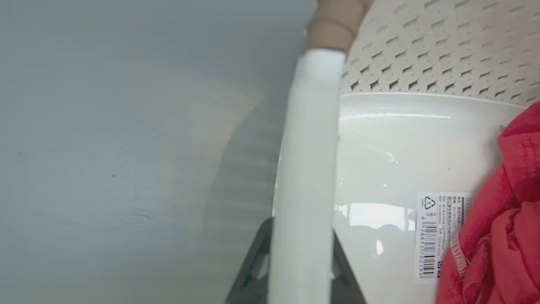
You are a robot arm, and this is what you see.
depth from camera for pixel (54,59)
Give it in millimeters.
around 220 mm
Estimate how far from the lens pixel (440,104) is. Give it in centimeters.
around 21.9 cm
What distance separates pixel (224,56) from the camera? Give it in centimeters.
around 24.0 cm
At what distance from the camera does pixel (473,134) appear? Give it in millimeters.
around 221 mm
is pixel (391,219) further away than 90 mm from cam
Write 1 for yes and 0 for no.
1
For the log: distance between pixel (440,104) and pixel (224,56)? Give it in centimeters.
around 12.6 cm
